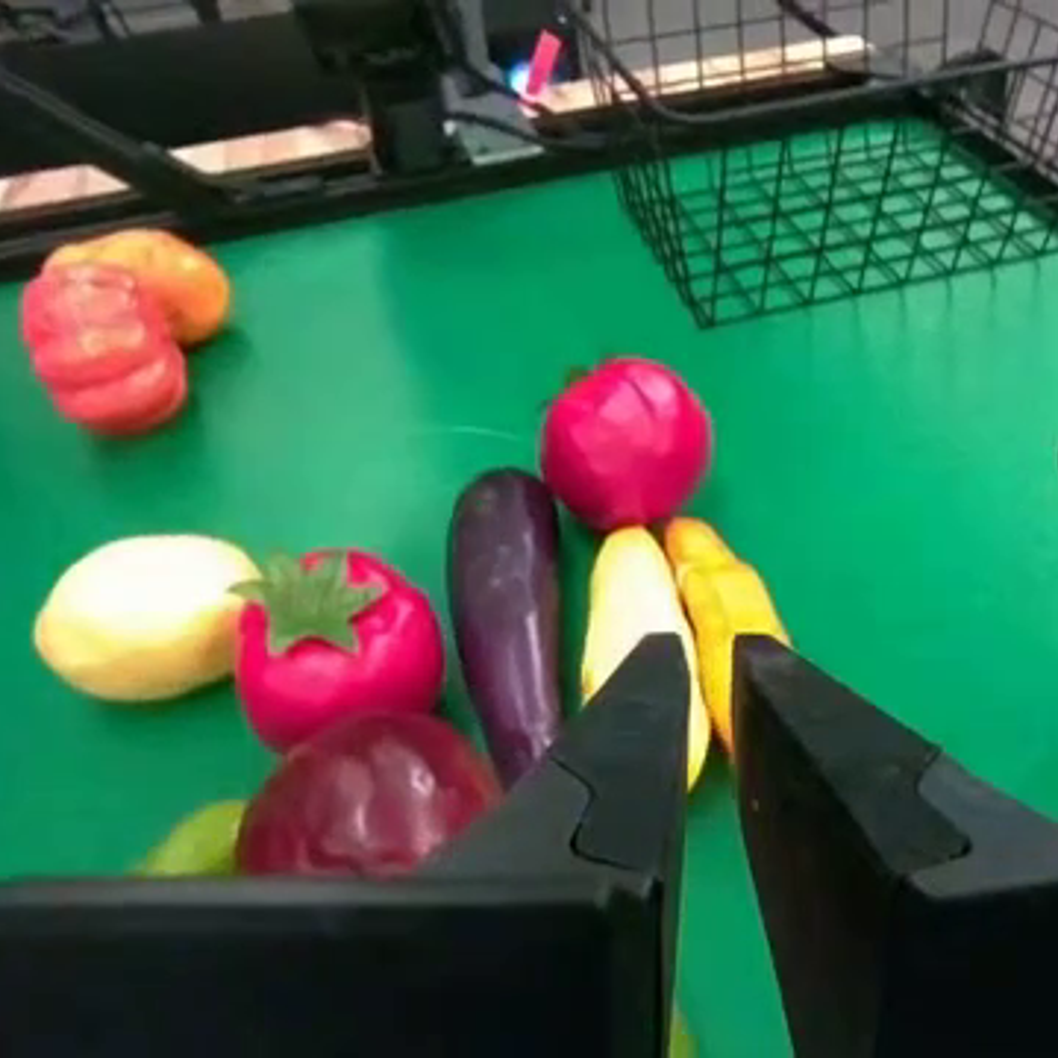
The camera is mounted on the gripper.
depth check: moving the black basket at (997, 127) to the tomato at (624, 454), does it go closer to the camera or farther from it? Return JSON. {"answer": "closer"}
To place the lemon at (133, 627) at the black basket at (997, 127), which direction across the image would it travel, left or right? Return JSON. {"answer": "right"}
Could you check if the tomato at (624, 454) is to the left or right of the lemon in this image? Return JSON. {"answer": "right"}
